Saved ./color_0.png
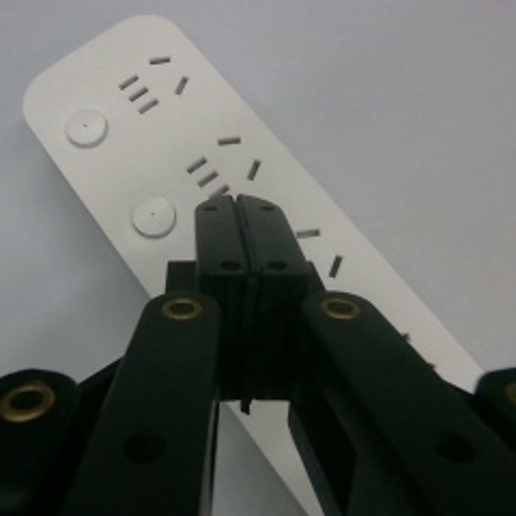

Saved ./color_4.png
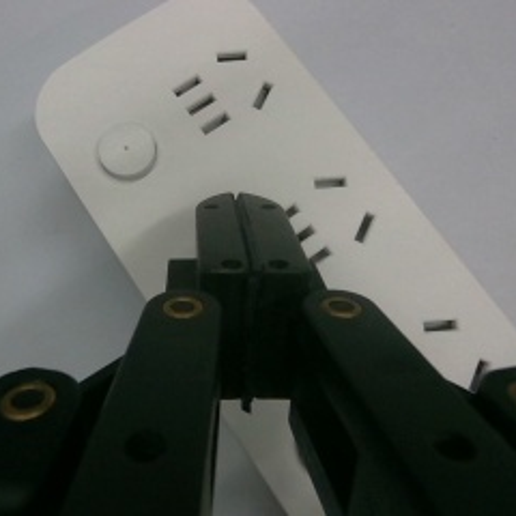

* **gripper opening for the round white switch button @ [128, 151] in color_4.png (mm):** 14
